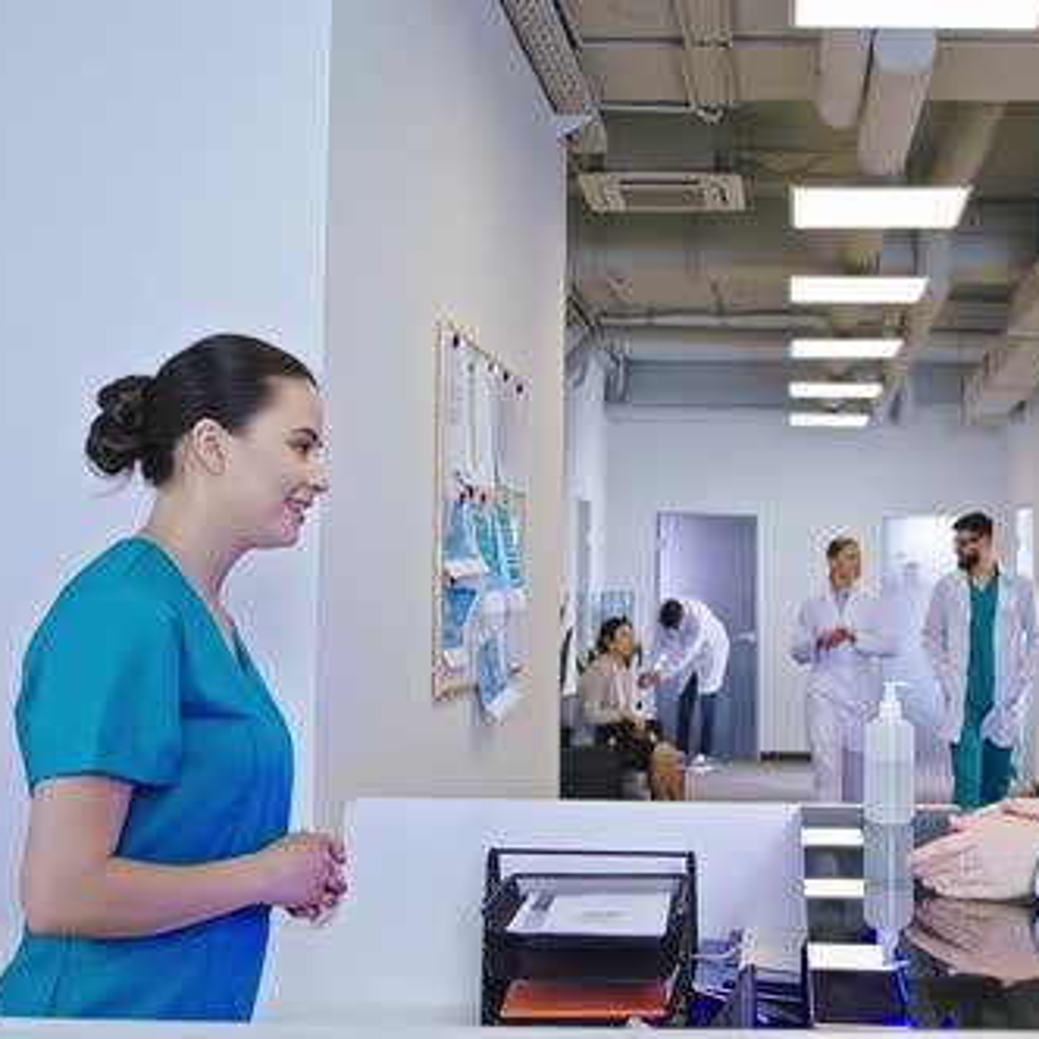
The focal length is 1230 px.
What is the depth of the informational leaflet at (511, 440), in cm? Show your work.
Edge pixels: (511, 374), (511, 491)
True size ~ 30.8 cm
Size in pixels = 491 - 374 = 117 px
Distance = focal length * true size / size in pixels = 1230 * 30.8 / 117 = 323.8 cm
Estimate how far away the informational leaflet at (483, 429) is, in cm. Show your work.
Edge pixels: (483, 357), (483, 486)
True size ~ 30.6 cm
Size in pixels = 486 - 357 = 129 px
Distance = focal length * true size / size in pixels = 1230 * 30.6 / 129 = 291.8 cm
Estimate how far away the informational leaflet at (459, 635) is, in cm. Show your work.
Edge pixels: (461, 586), (454, 675)
True size ~ 19.5 cm
Size in pixels = sqrt((461 - 454)**2 + (675 - 586)**2) = 89 px
Distance = focal length * true size / size in pixels = 1230 * 19.5 / 89 = 269.5 cm
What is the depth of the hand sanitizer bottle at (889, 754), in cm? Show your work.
Edge pixels: (890, 682), (888, 825)
True size ~ 18.4 cm
Size in pixels = sqrt((890 - 888)**2 + (825 - 682)**2) = 143 px
Distance = focal length * true size / size in pixels = 1230 * 18.4 / 143 = 158.3 cm
